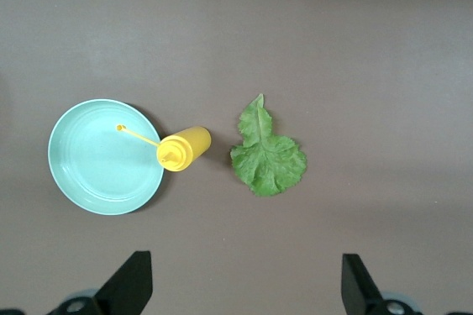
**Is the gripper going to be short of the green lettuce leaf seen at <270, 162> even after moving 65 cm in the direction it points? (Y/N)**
N

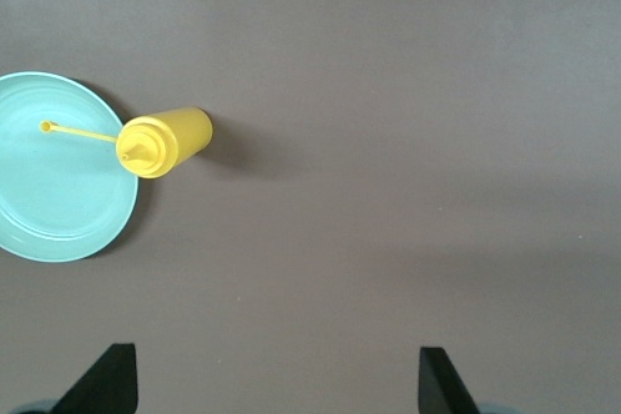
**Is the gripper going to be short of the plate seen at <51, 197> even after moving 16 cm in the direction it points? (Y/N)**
Y

